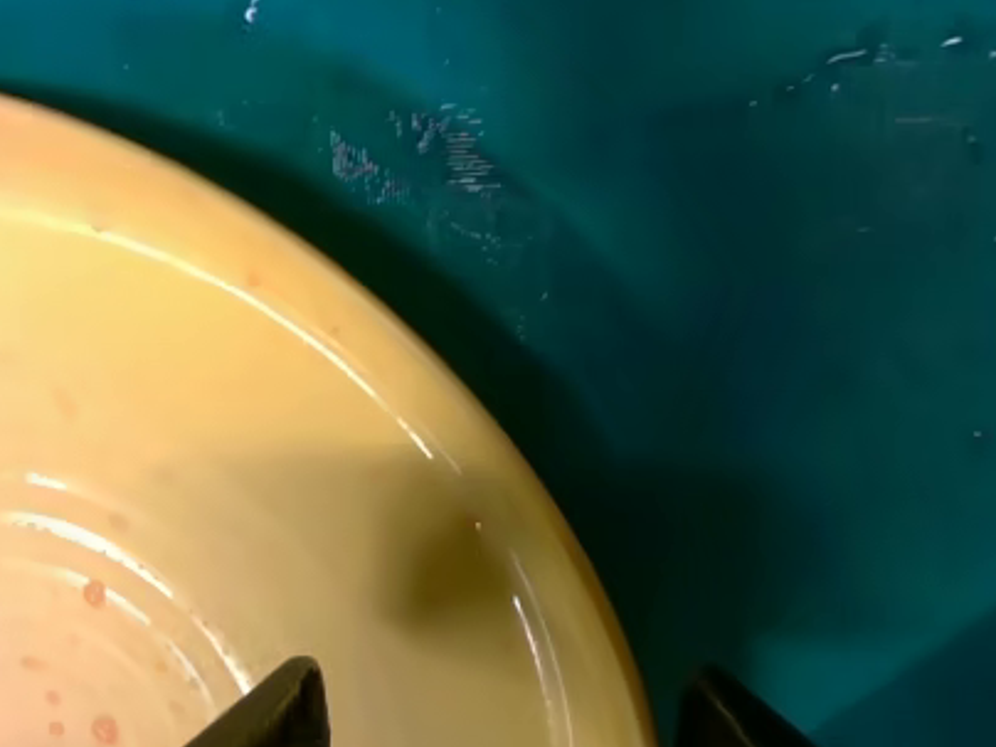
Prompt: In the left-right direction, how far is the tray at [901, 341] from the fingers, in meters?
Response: right: 0.047 m

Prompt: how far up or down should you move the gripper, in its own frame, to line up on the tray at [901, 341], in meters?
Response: up: 0.040 m

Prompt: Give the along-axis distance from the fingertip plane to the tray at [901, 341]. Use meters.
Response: 0.017 m

